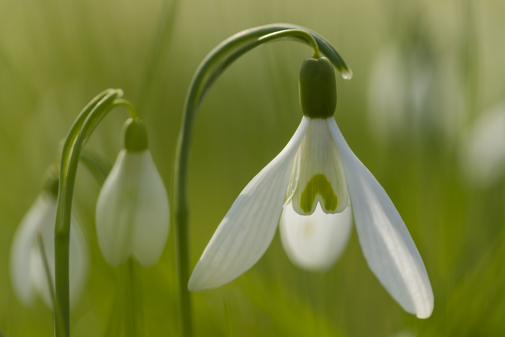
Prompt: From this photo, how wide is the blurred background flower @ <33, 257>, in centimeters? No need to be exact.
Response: About 1 centimeter.

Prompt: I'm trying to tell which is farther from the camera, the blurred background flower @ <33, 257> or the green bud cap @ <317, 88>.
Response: The blurred background flower.

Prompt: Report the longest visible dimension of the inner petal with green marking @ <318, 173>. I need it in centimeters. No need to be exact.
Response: About 1 centimeter.

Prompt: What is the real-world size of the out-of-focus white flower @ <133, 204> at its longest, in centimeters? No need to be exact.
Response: About 2 centimeters.

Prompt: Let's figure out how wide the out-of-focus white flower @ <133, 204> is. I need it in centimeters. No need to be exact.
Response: About 1 centimeter.

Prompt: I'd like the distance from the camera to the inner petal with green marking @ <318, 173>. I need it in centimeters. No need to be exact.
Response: About 8 centimeters.

